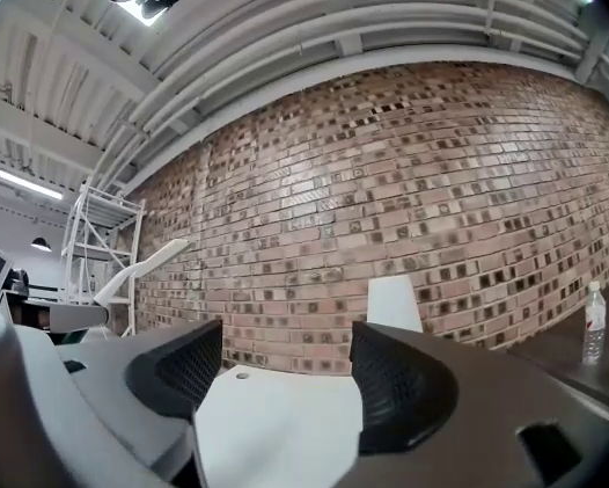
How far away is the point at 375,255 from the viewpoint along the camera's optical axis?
666mm

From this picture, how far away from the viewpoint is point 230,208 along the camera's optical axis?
3.066 feet

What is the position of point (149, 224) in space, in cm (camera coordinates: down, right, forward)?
(-16.3, -141.6, 124.4)

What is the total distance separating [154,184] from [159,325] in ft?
4.51

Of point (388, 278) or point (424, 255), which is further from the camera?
point (424, 255)

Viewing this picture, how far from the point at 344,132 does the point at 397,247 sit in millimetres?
623

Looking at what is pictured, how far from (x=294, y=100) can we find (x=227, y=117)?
0.61 m

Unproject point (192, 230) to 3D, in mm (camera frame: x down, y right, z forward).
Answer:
(-85, -735, 1012)

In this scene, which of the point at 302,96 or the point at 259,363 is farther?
the point at 302,96

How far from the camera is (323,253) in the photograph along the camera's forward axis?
0.73 metres

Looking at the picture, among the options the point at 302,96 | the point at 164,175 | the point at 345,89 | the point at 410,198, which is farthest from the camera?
the point at 164,175

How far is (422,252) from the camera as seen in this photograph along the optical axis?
0.61 metres

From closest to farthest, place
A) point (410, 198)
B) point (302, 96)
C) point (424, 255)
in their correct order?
point (424, 255) → point (410, 198) → point (302, 96)

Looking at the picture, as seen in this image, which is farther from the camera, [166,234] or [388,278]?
[166,234]

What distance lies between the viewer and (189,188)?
111.8 centimetres

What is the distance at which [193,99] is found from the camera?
37.87 inches

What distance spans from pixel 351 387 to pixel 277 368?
1.095 ft

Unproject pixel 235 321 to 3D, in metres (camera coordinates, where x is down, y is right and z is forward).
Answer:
(0.393, -0.335, 0.796)

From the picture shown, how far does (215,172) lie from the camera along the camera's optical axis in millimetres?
1045

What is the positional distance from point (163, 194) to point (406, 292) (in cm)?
183.0

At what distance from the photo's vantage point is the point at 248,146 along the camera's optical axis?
993mm

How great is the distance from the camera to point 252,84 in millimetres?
1285

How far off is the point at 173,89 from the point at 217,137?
0.91 meters
